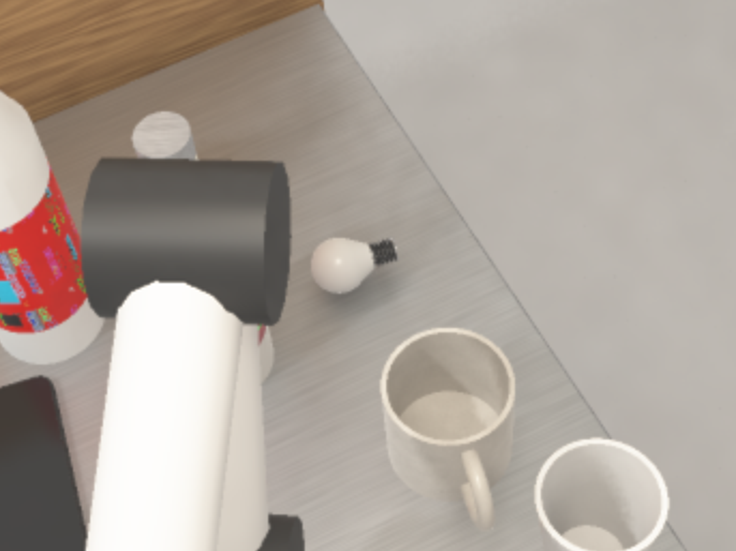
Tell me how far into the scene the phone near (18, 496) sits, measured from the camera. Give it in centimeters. 83 cm
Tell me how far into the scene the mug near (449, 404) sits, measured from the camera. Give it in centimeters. 86 cm
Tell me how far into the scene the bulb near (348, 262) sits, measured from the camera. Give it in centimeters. 88 cm
